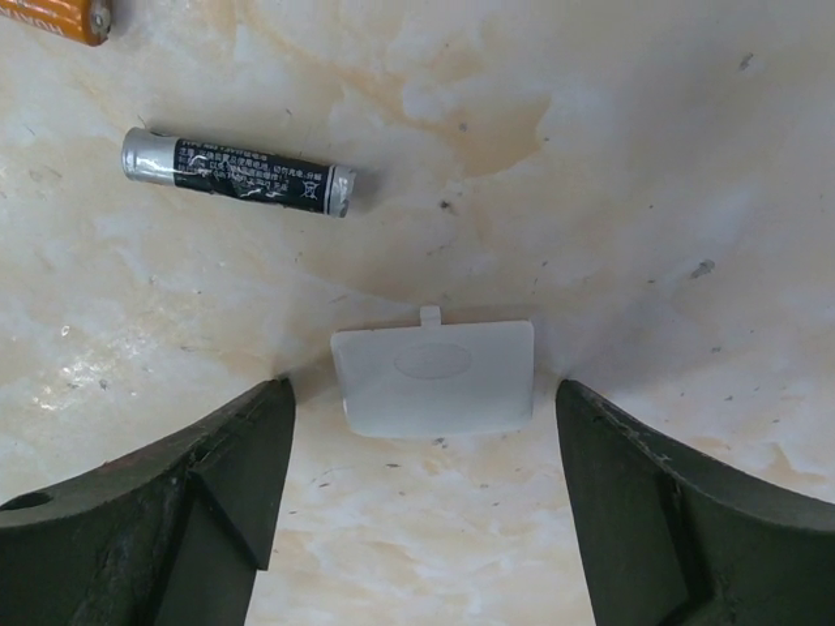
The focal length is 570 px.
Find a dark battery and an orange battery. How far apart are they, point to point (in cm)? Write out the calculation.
Dark battery: at (248, 175), depth ≈ 10.6 cm
Orange battery: at (78, 29), depth ≈ 9.1 cm
Difference in the image plane ≈ 3.0 cm
Depth difference = 10.6 − 9.1 = 1.5 cm
Total distance = √(difference in the image plane² + depth difference²) = √(3.0² + 1.5²) = 3.4 cm
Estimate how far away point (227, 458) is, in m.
0.10
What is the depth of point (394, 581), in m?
0.21
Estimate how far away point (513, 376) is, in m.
0.14
